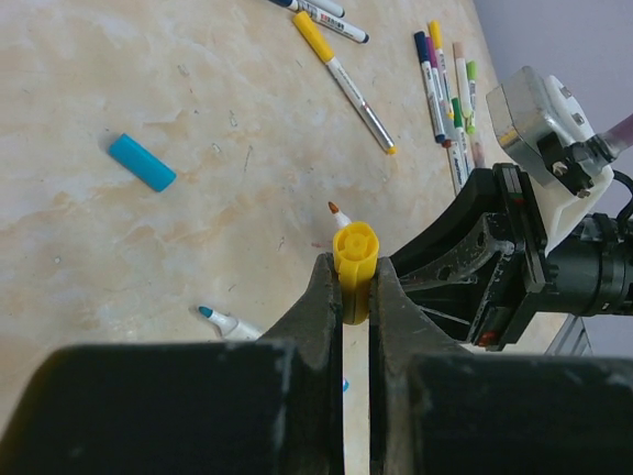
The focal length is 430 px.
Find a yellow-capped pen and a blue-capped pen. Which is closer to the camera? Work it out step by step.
Yellow-capped pen: at (309, 30), depth ≈ 33.4 cm
Blue-capped pen: at (421, 43), depth ≈ 50.5 cm
Depths: 33.4 < 50.5
Closer to the camera: yellow-capped pen
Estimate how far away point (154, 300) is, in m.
0.199
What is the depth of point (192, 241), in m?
0.223
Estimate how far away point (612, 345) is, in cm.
74.8
